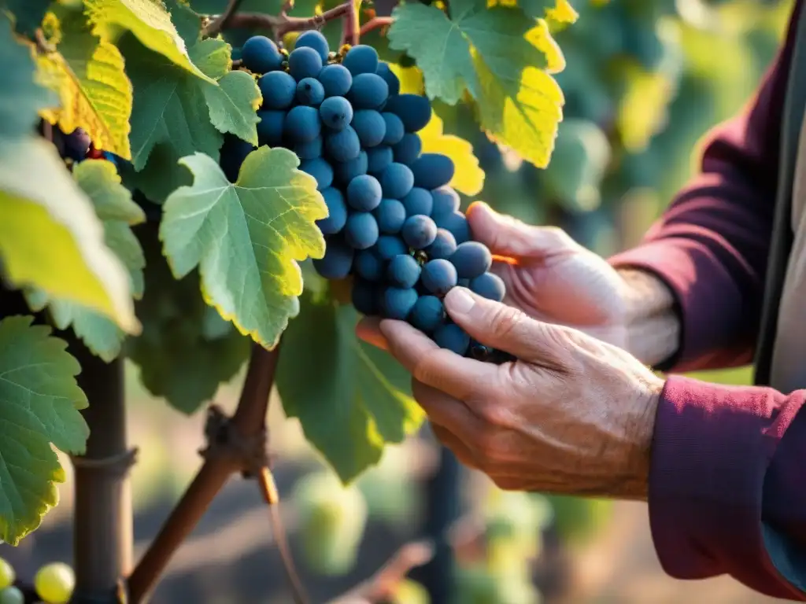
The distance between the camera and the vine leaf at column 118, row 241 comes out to 25.7 inches.
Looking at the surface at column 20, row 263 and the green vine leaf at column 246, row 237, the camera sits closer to the surface at column 20, row 263.
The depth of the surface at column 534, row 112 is 32.1 inches.
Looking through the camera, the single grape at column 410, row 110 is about 30.9 inches away.
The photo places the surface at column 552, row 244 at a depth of 38.9 inches.
